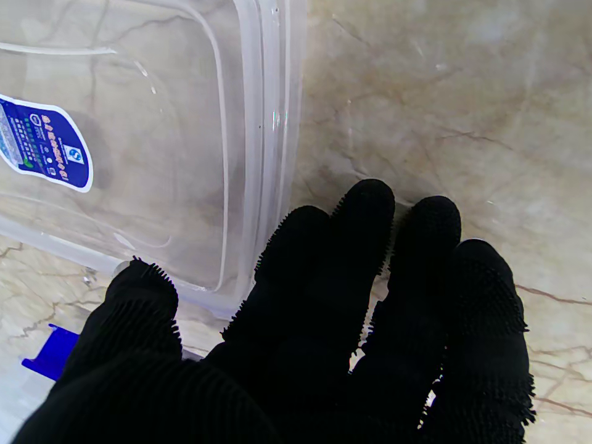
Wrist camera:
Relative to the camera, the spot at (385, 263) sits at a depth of 133 mm.
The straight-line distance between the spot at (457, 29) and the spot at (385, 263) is 79 mm.
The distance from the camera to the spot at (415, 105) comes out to 97 mm.
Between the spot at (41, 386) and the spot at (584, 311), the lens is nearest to the spot at (584, 311).
